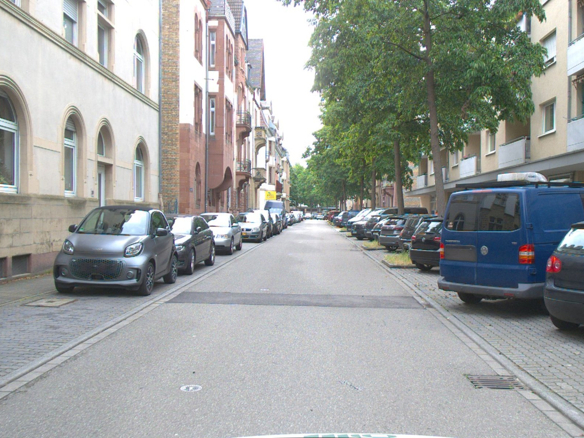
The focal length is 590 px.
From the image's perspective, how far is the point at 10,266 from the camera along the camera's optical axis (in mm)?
12073

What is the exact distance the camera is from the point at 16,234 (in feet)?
40.3

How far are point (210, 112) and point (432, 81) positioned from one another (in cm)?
1742

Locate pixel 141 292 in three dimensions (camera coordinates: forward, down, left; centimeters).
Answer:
(1061, 125, 267)

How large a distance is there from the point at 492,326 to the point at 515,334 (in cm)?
62

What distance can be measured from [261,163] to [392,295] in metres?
61.1

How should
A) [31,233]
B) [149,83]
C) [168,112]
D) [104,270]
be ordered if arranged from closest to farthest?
1. [104,270]
2. [31,233]
3. [149,83]
4. [168,112]

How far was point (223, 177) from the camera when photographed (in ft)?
109

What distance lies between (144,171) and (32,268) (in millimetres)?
9592

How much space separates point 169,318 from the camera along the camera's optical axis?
28.2 ft

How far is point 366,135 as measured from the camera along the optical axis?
100.0 ft

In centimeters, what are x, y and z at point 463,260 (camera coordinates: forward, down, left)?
(943, 64, -277)

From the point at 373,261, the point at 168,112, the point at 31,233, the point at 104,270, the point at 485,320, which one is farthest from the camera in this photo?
the point at 168,112

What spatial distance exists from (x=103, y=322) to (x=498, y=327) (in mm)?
5465

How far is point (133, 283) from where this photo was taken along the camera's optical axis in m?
10.4

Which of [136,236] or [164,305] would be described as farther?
[136,236]

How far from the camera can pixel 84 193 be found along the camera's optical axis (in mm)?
15996

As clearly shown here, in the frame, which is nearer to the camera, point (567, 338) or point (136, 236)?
point (567, 338)

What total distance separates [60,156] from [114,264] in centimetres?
525

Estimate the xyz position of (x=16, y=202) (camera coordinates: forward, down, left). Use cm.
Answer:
(1236, -34, 564)

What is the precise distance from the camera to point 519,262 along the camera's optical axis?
28.4 feet

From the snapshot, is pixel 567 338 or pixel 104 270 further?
pixel 104 270

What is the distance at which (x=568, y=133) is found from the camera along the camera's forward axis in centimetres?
2206
